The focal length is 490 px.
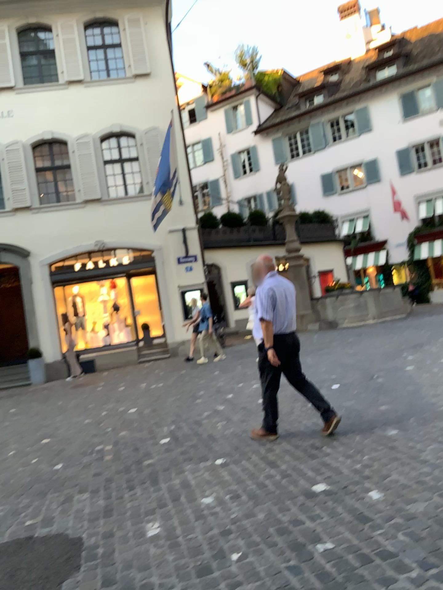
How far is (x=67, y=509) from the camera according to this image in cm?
351

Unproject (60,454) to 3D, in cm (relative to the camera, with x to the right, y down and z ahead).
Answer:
(-157, 163, 485)

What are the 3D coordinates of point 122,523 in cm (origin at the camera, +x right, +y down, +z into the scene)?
(-63, 150, 315)

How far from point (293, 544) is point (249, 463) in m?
1.20

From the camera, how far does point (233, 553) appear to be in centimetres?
260

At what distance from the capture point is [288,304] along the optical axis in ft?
14.3

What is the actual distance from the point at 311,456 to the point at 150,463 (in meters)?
1.37

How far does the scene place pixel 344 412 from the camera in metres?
4.55

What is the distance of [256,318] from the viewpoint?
14.3 ft

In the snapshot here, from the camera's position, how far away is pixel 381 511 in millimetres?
2773

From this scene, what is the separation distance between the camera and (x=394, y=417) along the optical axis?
167 inches

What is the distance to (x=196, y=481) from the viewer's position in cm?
360

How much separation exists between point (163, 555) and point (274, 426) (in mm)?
1936

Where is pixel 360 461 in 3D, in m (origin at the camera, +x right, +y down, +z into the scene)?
(0.99, 1.22, 3.50)

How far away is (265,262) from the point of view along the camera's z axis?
4426mm
